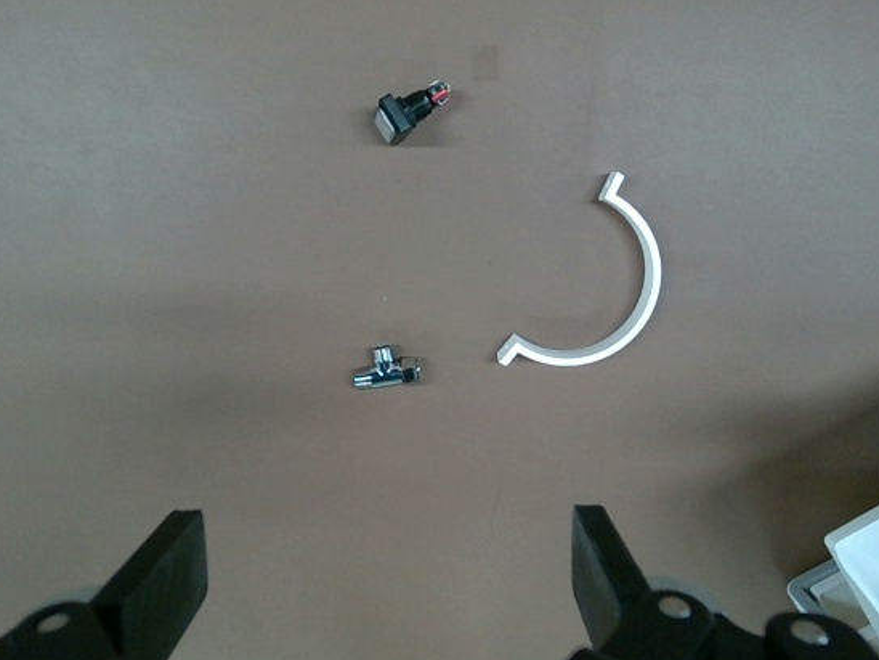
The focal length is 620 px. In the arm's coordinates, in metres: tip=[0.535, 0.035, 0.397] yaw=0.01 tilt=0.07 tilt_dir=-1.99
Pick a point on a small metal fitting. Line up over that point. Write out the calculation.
Small metal fitting: at (388, 371)
Going straight down, the gripper lands at: (433, 288)
Offset right in the picture ≈ -0.042 m
Offset up in the picture ≈ -0.074 m
Picture right, in the arm's axes = (cos(yaw), sin(yaw)) = (cos(0.01), sin(0.01)) = (1.000, 0.010)
Picture up, in the arm's axes = (-sin(yaw), cos(yaw)) = (-0.010, 1.000)
Move = offset right × picture right + offset up × picture up = -0.042 × (1.000, 0.010) + (-0.074) × (-0.010, 1.000) = (-0.041, -0.074) m
New position = tip + move = (0.535, 0.035) + (-0.041, -0.074) = (0.494, -0.039) m
Length of the move = √((-0.041)² + (-0.074)²) = 0.085 m
Lined up already (within 0.02 m)? 0.085 ≥ 0.02, so no
